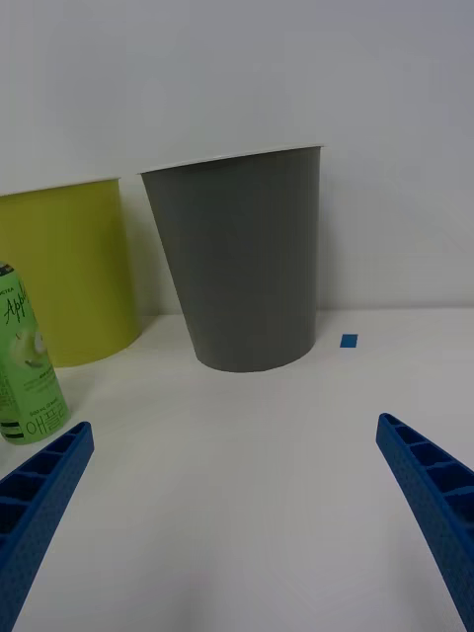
From this vantage point, how far off is the spot at pixel x=100, y=62? (in inches)
20.4
How far away does the spot at pixel x=17, y=139 sit from the point where this was shot? (in inches)
23.4
Who is nearer to the camera, the light green bin near x=75, y=273 or the green-labelled bottle near x=26, y=360?
green-labelled bottle
Camera-to-spot at pixel x=370, y=484 range? (in inches)
10.7
I'd like the distance from the camera to the gray bin near x=248, y=266. (in inches)
15.3
depth of the spot at pixel x=407, y=296
(in inches)
21.3
